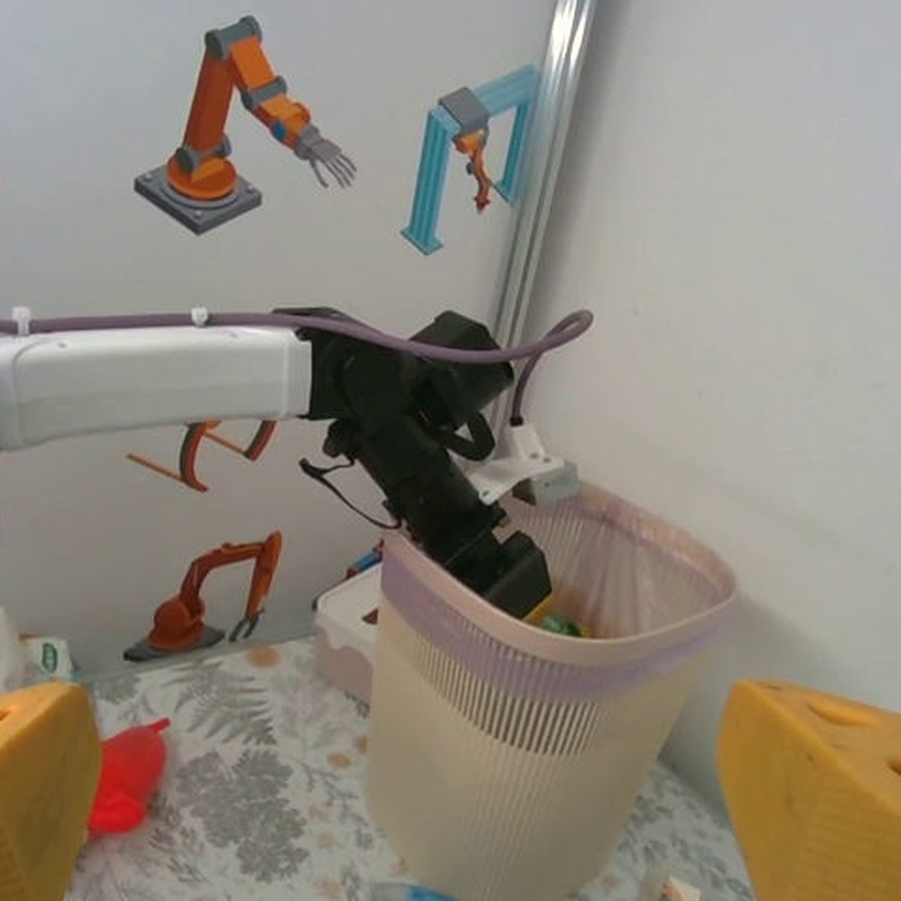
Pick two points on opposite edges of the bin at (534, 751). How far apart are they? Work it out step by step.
Actual size ~ 24.1 cm
Edge pixels: (380, 621), (656, 758)
Apparent size = sqrt((656 - 380)**2 + (758 - 621)**2) = 308 px
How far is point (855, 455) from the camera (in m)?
0.671
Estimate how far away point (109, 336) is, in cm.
39.4
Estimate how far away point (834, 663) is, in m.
0.694
